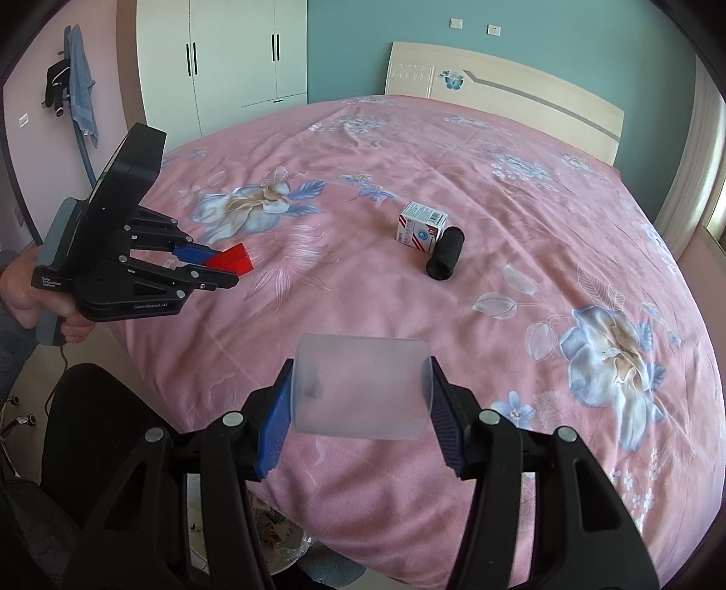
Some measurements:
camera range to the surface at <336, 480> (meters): 0.18
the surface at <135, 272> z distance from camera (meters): 0.15
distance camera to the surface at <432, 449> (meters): 0.19
